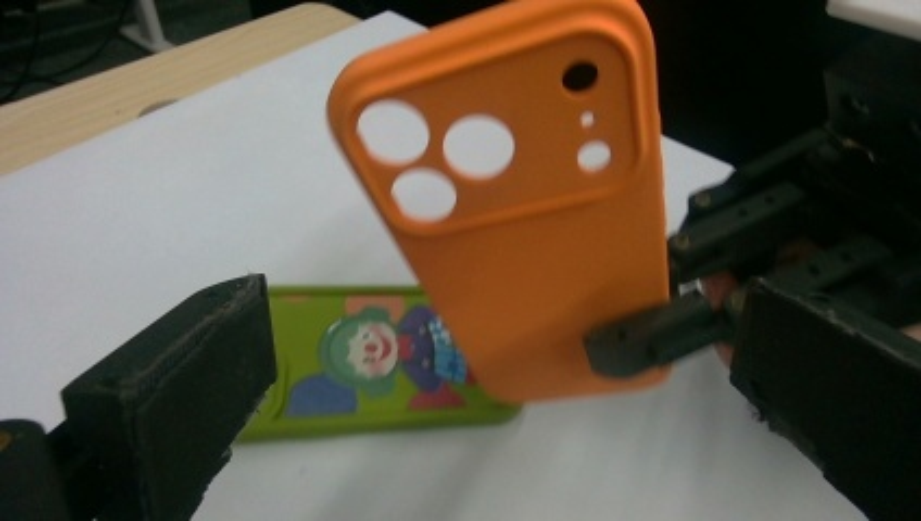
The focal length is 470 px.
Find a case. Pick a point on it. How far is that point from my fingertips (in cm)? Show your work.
Where the fingertips would meet: pixel (500, 291), depth ≈ 11.4 cm
Case: pixel (544, 250), depth ≈ 13.4 cm
Forward = object depth − fingertip depth = 13.4 − 11.4 = 2.0 cm
Right of the fingertips ≈ 1.4 cm
Down from the fingertips ≈ -1.0 cm
Distance = √(forward² + right² + down²) = √(2.0² + 1.4² + (-1.0)²) = 2.6 cm
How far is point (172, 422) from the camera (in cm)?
6.1
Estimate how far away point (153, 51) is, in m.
1.532
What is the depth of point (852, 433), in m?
0.066
